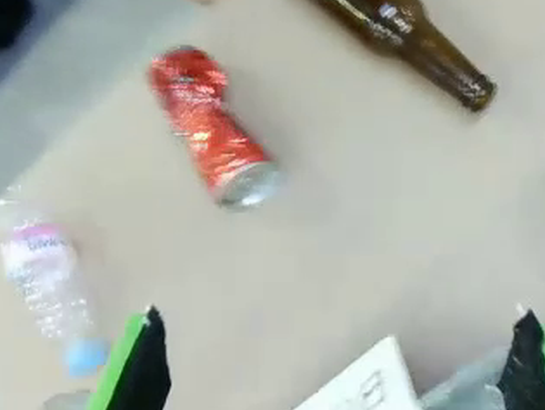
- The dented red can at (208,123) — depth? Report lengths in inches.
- Roughly 17.9 in.
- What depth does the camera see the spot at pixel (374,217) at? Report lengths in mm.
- Roughly 443 mm.
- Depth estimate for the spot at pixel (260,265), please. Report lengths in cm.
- Roughly 46.9 cm.
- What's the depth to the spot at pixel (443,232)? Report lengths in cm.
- Roughly 42.2 cm.
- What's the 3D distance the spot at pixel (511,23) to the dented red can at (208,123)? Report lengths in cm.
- Roughly 23.7 cm.
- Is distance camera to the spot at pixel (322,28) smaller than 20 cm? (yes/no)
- No.
